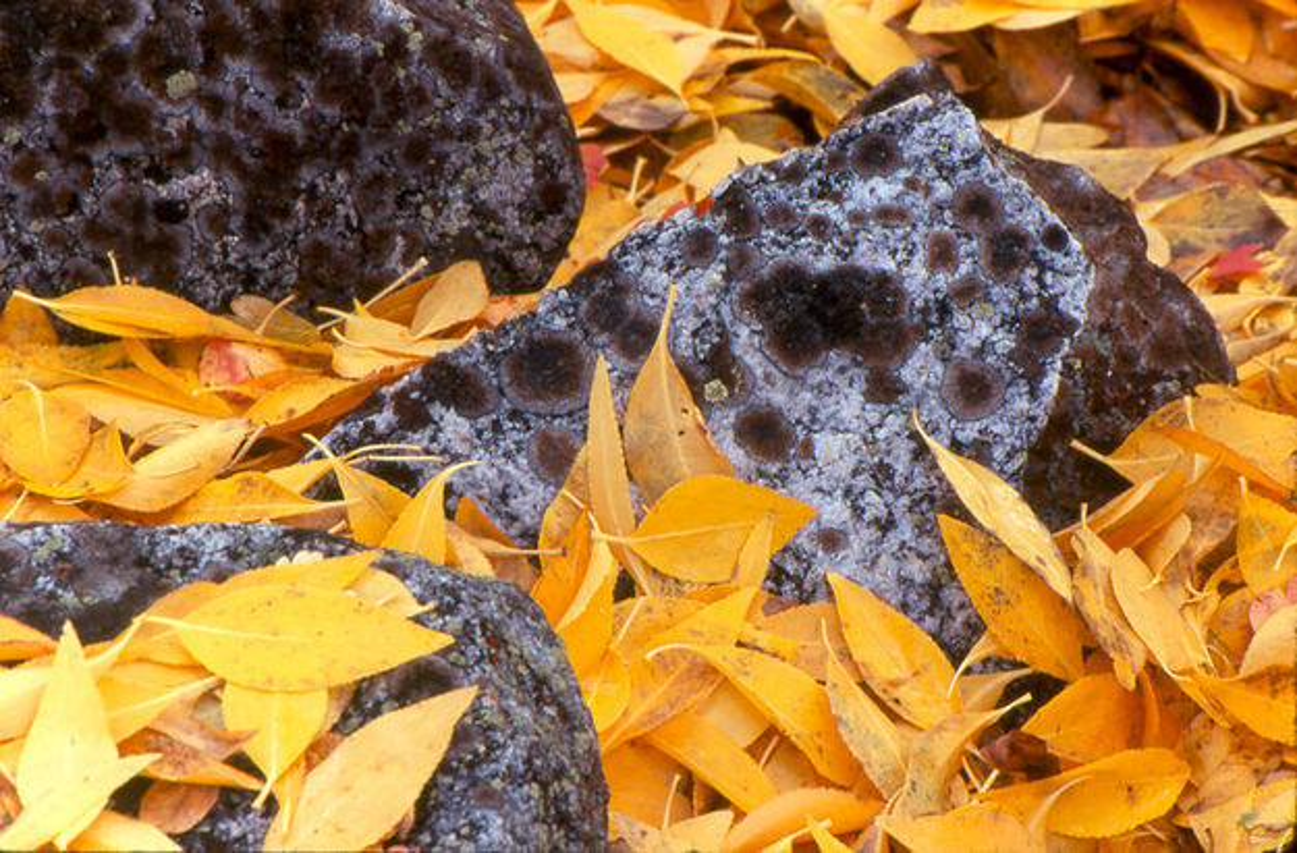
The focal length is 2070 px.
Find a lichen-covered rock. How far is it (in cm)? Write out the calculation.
Pixel: (843, 343)
Opposite edges: (333, 436), (1185, 293)
Size in pixels = sqrt((1185 - 333)^2 + (436 - 293)^2) = 864 px
True size: about 22.6 cm
Depth = focal length * true size / size in pixels = 2070 * 22.6 / 864 = 54.1 cm
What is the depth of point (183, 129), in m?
0.57
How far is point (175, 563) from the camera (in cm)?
46.9
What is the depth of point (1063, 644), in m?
0.52
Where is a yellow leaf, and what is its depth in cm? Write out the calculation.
Pixel: (299, 638)
Opposite edges: (167, 623), (449, 642)
Size in pixels = sqrt((449 - 167)^2 + (642 - 623)^2) = 283 px
True size: about 6.0 cm
Depth = focal length * true size / size in pixels = 2070 * 6.0 / 283 = 43.9 cm
